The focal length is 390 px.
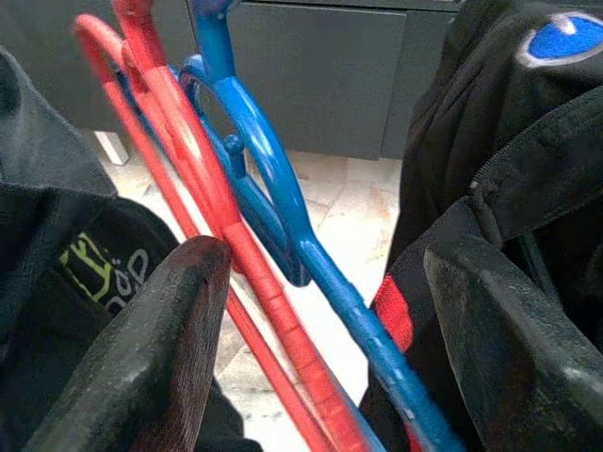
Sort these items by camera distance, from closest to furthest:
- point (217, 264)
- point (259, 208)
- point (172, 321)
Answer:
point (172, 321), point (217, 264), point (259, 208)

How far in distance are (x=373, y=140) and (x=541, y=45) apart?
709 mm

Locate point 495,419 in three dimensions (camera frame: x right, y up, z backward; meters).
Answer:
(0.035, -0.035, -0.069)

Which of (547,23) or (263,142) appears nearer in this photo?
(263,142)

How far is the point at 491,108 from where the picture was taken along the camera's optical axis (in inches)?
6.20

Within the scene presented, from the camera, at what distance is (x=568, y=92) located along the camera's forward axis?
13.1 cm

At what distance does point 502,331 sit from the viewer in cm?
6.6

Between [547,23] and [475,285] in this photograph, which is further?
[547,23]

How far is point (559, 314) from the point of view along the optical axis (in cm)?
6.4

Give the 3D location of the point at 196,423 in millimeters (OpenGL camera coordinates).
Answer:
(-21, -39, -75)

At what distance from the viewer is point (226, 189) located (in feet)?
0.352

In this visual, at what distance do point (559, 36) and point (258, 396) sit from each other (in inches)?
31.59

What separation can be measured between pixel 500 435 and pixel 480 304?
0.075 ft

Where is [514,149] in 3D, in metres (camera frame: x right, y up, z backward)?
(0.074, 0.026, -0.133)

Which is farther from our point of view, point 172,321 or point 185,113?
point 185,113

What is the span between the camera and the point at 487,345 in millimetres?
70

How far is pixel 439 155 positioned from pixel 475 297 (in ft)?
0.448

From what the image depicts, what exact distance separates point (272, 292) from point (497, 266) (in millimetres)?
55

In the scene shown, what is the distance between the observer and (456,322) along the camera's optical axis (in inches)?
3.25

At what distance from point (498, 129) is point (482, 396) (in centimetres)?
11.6

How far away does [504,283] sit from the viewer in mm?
70

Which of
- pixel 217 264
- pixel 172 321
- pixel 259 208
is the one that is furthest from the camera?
pixel 259 208

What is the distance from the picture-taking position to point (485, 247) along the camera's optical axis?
84 mm
